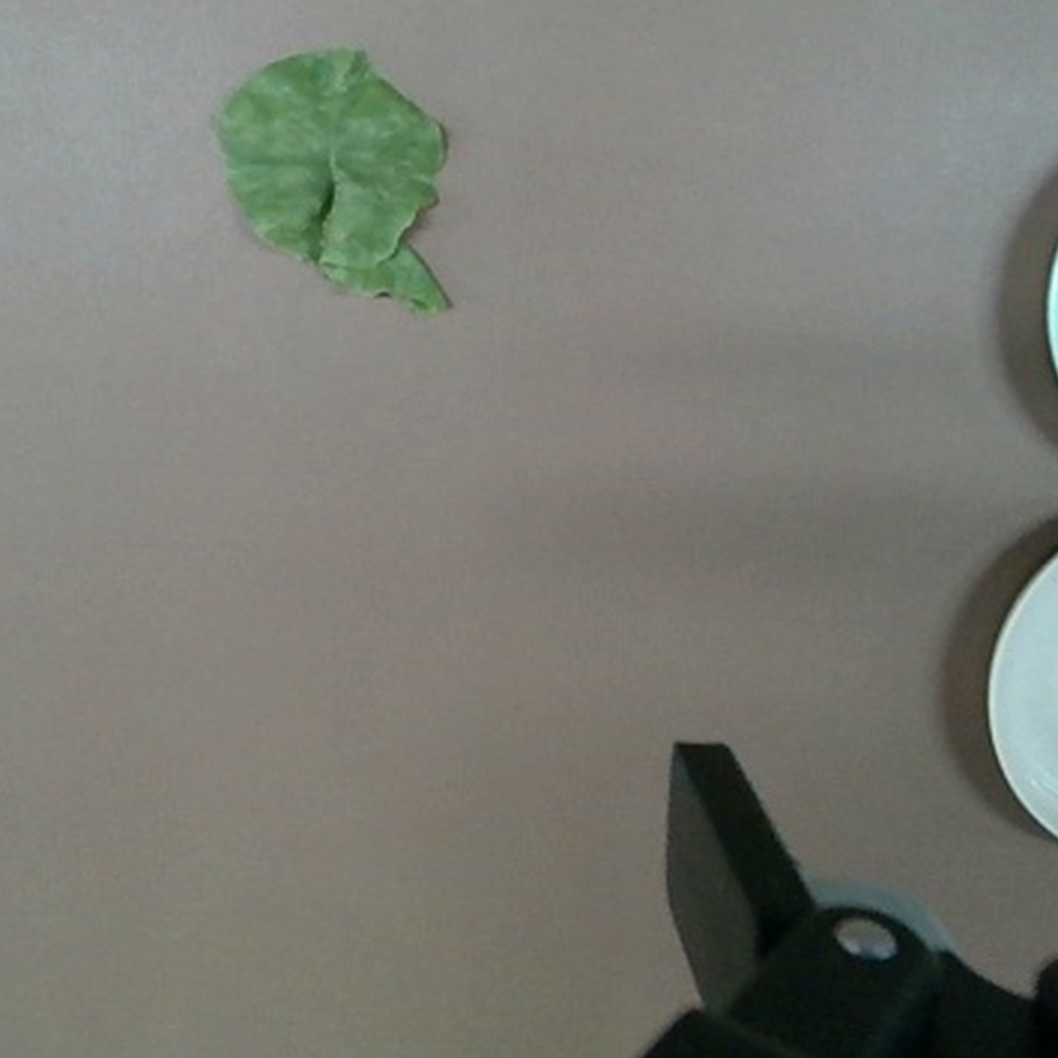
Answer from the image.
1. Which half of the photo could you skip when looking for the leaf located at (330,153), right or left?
right
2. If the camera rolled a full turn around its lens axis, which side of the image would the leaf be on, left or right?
left
